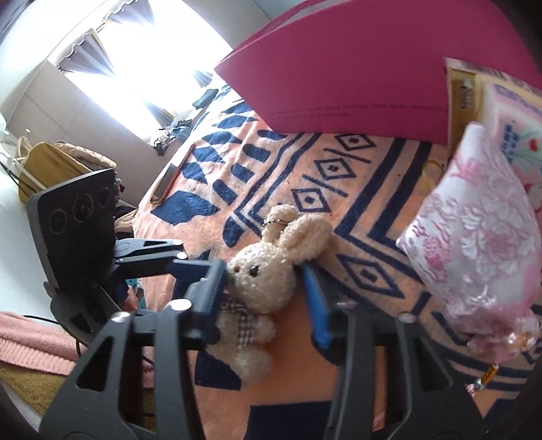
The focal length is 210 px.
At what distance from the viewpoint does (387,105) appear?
0.108m

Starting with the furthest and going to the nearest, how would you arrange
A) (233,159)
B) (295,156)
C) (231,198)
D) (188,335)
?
(233,159)
(231,198)
(295,156)
(188,335)

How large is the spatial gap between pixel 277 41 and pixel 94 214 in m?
0.190

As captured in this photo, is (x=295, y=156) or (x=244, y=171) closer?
(x=295, y=156)

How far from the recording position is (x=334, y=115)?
5.95 inches

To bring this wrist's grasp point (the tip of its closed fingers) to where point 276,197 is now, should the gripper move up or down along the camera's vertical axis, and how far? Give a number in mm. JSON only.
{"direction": "up", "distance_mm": 50}

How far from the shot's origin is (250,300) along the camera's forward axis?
10.7cm

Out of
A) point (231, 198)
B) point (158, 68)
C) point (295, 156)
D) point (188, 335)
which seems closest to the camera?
point (188, 335)

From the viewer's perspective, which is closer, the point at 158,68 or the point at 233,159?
the point at 233,159

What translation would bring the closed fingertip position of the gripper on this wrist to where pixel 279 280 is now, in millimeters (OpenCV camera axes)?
(8, 0, -20)

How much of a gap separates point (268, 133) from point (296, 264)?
0.177 metres

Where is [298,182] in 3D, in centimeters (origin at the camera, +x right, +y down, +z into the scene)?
(3.0, -2.5, 17.2)

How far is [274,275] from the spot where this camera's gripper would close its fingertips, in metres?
0.021

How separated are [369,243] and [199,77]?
2.749m

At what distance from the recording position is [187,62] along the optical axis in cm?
193.3

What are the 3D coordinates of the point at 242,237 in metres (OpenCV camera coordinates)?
(-0.018, 0.021, 0.180)

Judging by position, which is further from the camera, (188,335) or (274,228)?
(274,228)

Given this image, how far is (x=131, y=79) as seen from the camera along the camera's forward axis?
5.314 ft

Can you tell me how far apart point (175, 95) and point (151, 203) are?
2.300 metres

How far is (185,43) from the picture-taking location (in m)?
1.781

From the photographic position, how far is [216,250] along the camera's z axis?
19.2 centimetres

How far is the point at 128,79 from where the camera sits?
159.5cm

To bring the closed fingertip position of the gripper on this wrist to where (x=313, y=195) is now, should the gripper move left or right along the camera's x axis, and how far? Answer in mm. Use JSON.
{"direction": "right", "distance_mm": 37}

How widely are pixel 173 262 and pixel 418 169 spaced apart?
196 mm

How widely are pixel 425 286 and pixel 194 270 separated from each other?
15.4cm

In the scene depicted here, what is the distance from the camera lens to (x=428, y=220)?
6.6cm

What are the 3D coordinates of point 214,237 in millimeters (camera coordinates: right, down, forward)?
(-48, 25, 205)
